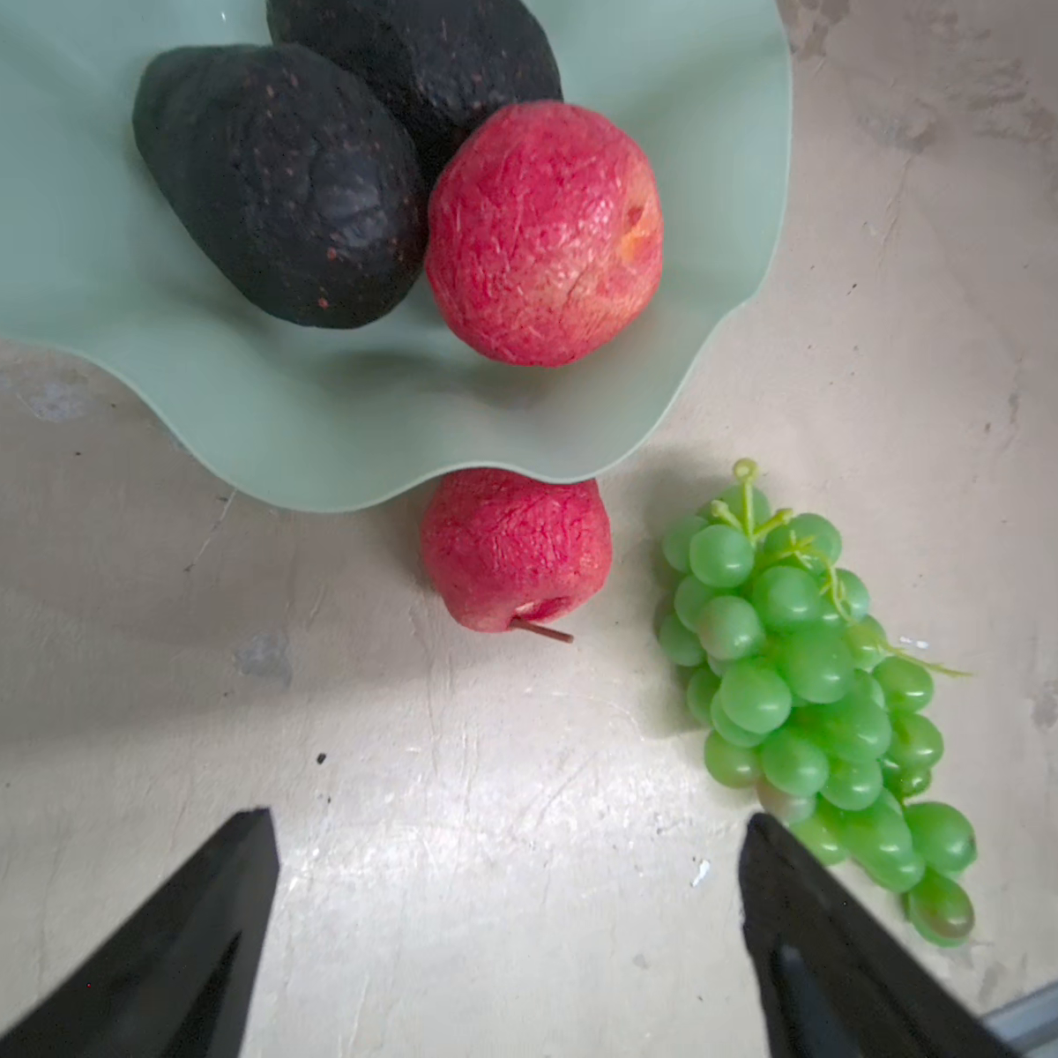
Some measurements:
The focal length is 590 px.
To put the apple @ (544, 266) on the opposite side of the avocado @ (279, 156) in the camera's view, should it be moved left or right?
left
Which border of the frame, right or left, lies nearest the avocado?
left
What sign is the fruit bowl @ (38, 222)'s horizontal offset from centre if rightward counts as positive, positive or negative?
negative
